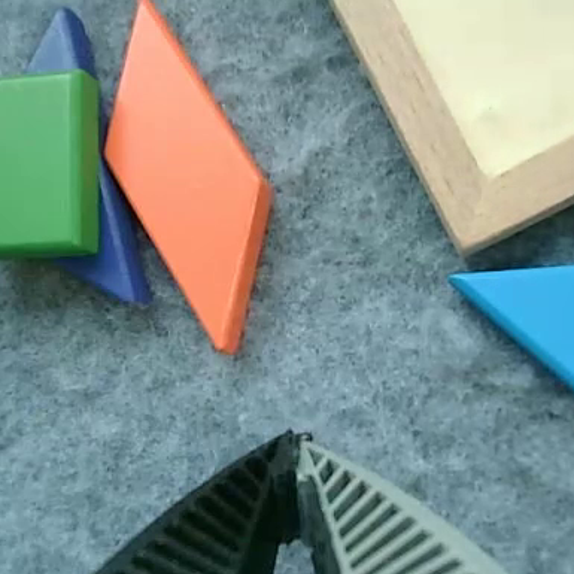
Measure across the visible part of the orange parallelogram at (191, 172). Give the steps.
Real size ~ 2.5 cm
Edges: (131, 208), (241, 143)
Size in the image = sqrt((241 - 131)**2 + (208 - 143)**2) = 128 px
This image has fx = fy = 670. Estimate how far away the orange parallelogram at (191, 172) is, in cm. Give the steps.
Depth = focal length * real size / size in the image = 670 * 2.5 / 128 = 13.1 cm
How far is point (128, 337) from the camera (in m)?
0.14
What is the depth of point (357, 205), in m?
0.13
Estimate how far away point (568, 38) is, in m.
0.12
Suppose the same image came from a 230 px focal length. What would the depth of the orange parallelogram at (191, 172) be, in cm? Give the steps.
Depth = focal length * real size / size in the image = 230 * 2.5 / 128 = 4.5 cm
